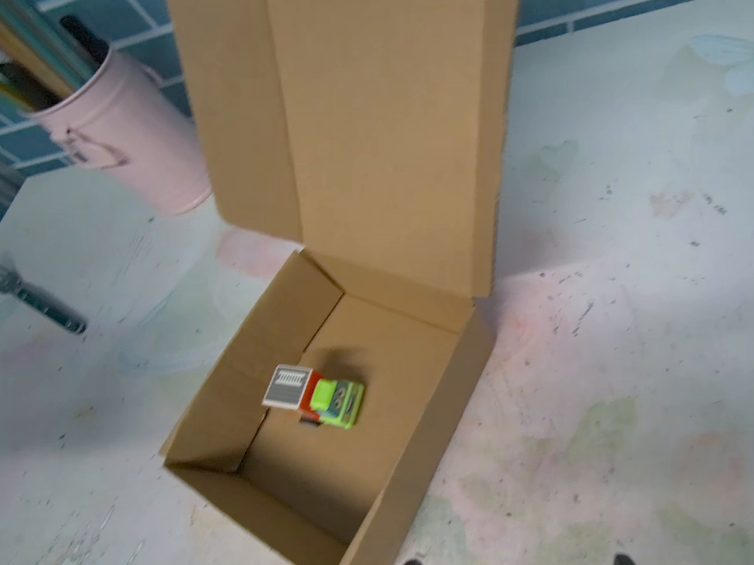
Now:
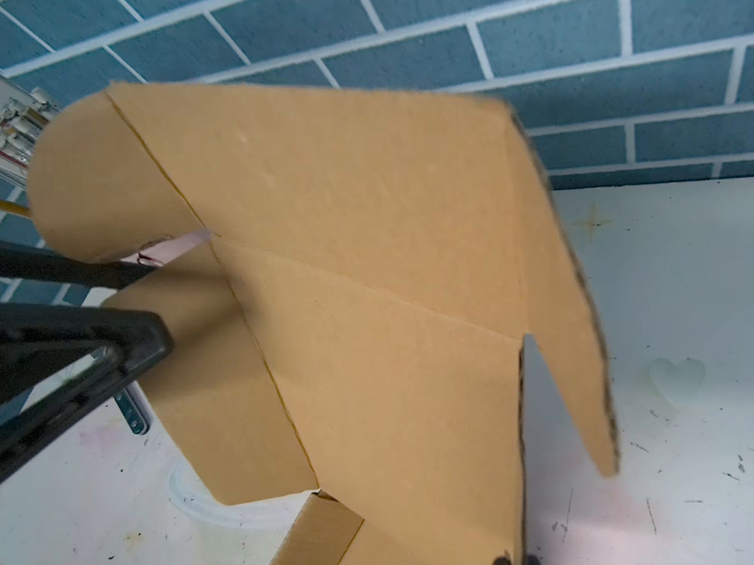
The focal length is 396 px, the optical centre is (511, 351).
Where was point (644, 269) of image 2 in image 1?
[527, 97]
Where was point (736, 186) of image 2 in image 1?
[584, 33]
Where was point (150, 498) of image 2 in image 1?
[99, 378]
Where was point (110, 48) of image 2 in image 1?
out of view
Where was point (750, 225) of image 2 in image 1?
[597, 54]
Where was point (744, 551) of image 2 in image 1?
[617, 236]
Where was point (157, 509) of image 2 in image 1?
[109, 382]
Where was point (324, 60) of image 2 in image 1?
out of view
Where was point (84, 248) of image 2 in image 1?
moved
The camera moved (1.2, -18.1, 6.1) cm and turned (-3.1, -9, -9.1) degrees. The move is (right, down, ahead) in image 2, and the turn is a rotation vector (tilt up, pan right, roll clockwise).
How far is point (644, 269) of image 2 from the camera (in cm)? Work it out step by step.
Match in image 1: (527, 97)
Lens distortion: small, but non-square pixels can throw off triangulation
Depth by eye ≈ 29.3 cm
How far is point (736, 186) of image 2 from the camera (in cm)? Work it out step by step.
Match in image 1: (584, 33)
Lens distortion: small, but non-square pixels can throw off triangulation
Depth by eye ≈ 29.5 cm
